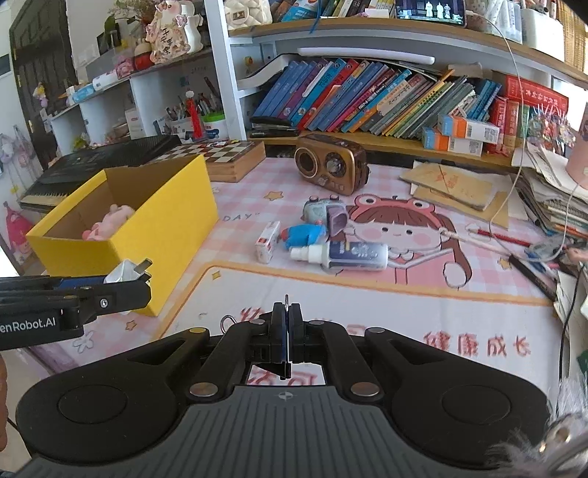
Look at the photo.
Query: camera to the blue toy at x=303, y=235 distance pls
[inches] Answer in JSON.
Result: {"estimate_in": 13.8}
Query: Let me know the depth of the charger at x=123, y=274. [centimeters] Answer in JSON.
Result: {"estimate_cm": 16.0}
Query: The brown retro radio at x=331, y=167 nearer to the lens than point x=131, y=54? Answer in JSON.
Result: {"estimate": true}
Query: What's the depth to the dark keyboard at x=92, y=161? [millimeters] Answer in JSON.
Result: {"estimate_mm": 769}
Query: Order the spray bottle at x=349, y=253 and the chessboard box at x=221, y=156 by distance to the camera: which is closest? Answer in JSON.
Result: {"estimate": "spray bottle"}
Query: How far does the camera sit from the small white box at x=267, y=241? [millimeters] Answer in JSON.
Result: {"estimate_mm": 342}
